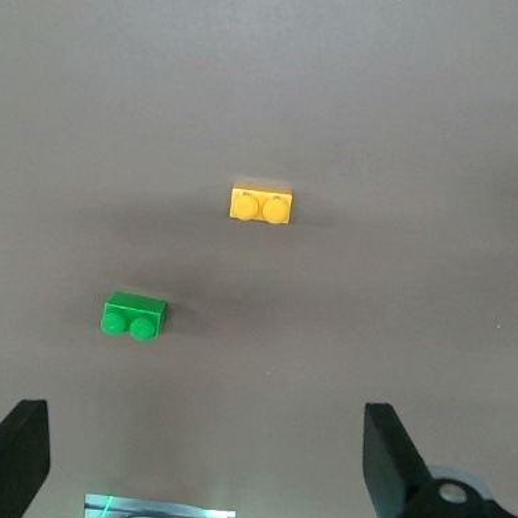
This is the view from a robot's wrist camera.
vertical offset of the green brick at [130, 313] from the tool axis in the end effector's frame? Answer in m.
down: 0.088 metres

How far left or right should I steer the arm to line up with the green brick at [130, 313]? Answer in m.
left: 0.116 metres

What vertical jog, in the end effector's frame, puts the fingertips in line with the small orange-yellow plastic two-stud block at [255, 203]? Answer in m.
up: 0.037 metres

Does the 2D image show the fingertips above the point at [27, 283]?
no

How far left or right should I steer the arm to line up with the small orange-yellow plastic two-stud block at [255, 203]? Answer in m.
right: 0.023 metres

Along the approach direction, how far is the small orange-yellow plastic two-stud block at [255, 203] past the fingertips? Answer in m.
about 0.396 metres

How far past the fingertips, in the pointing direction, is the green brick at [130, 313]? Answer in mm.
about 425 millimetres

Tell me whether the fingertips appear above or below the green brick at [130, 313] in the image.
below

